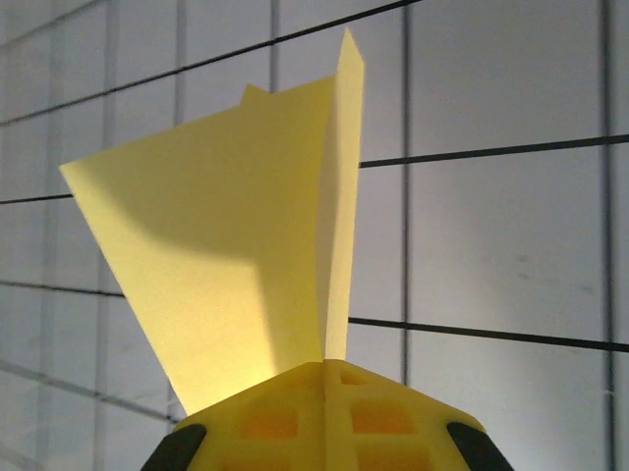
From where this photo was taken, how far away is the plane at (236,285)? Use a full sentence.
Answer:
The z-distance from the camera to the plane at (236,285) is 4.5 inches.
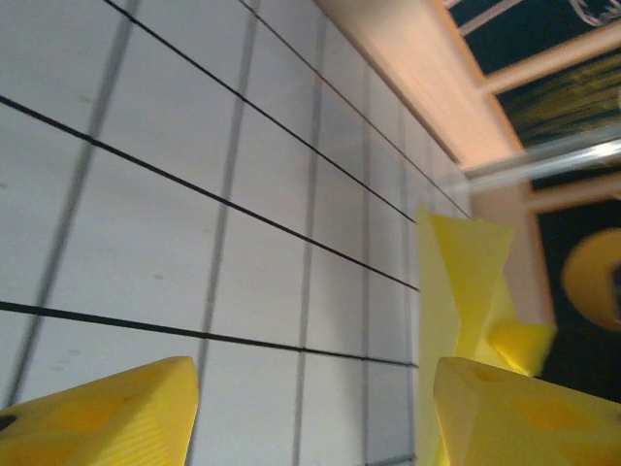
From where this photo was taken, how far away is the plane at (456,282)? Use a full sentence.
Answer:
The z-distance from the camera to the plane at (456,282) is 9.7 inches.
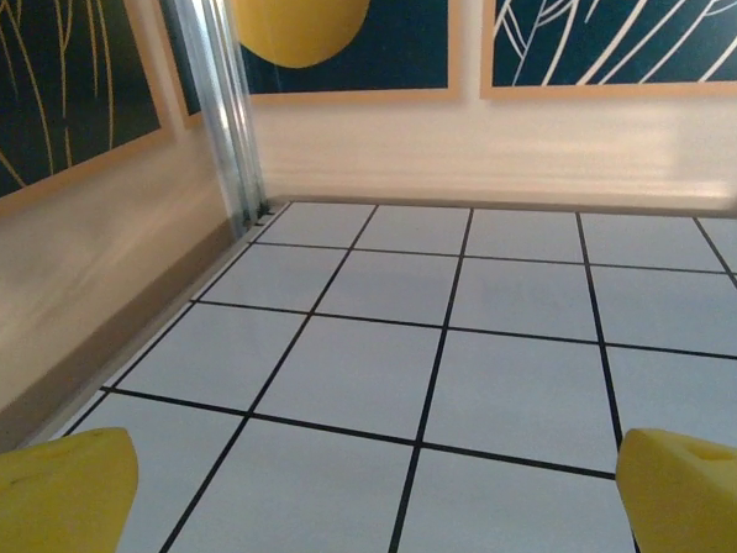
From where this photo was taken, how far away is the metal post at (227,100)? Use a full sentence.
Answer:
The z-distance from the camera to the metal post at (227,100) is 20.1 inches.
